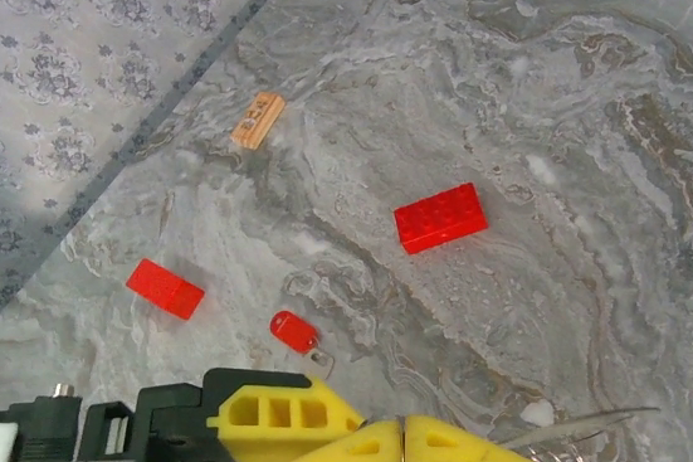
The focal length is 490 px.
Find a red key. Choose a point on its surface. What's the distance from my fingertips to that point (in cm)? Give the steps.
Where the fingertips would meet: at (402, 444), depth ≈ 9.3 cm
Red key: at (292, 329), depth ≈ 38.1 cm
Ahead = object depth - fingertip depth = 38.1 - 9.3 = 28.8 cm
Right of the fingertips ≈ -8.2 cm
Down from the fingertips ≈ 1.9 cm
Distance = sqrt(ahead^2 + right^2 + down^2) = sqrt(28.8^2 + (-8.2)^2 + 1.9^2) = 30.0 cm
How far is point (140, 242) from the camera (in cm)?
49.5
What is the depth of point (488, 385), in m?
0.314
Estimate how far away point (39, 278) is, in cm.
52.9
